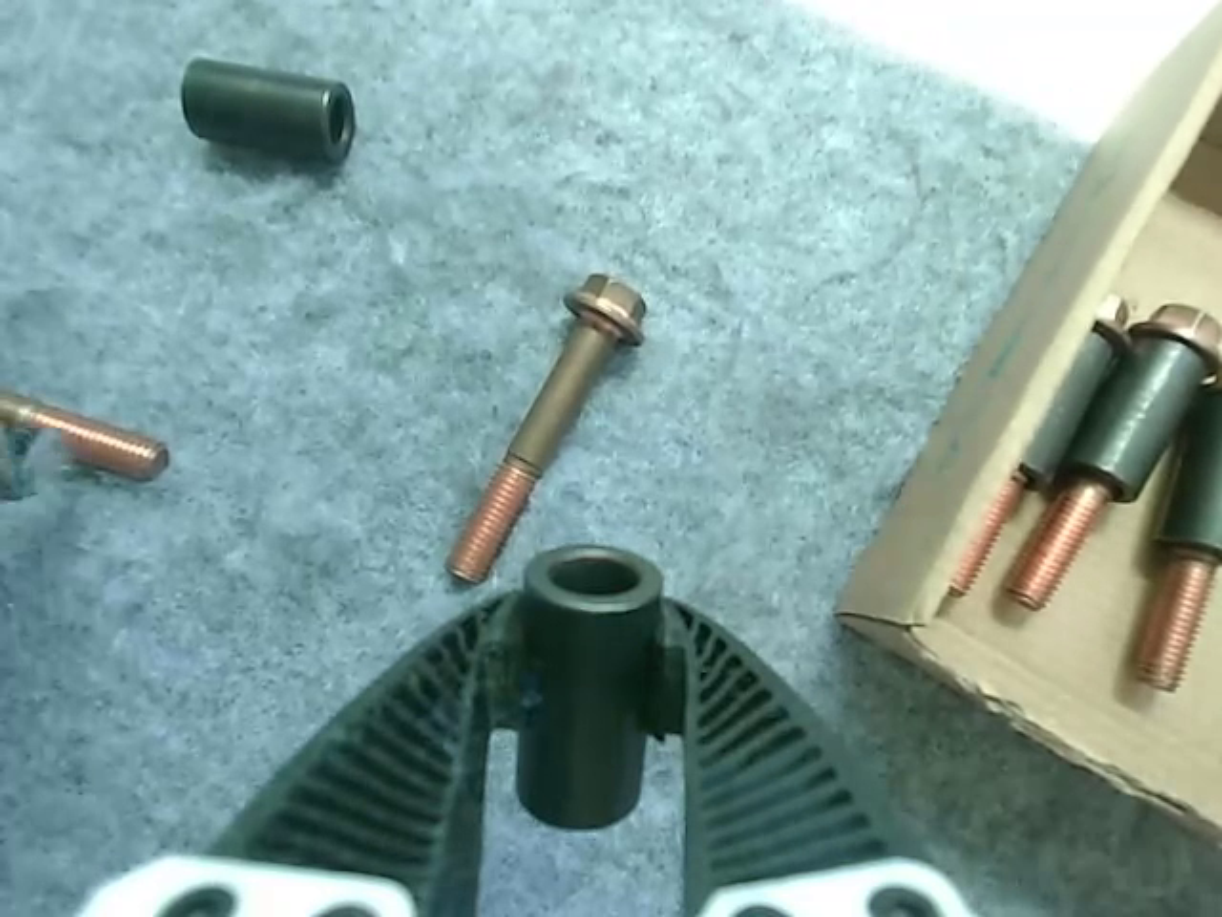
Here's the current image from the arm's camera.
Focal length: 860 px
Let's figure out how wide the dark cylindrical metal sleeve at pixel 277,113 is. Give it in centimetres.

Approximately 1.8cm

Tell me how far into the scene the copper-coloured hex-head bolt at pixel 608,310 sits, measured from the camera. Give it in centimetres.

Approximately 19.2cm

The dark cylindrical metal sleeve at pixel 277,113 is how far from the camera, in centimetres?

Approximately 19.7cm

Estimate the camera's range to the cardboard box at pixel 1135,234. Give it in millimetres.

Approximately 157mm

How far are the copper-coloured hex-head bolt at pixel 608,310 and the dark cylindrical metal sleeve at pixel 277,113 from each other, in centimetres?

Approximately 8.8cm

